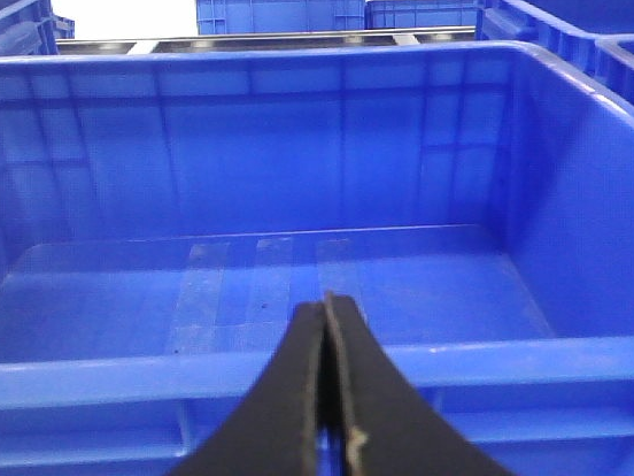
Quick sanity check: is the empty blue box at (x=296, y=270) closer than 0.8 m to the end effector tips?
Yep.

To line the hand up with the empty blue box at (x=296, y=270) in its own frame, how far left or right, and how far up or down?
Left: 0.016 m / down: 0.135 m.

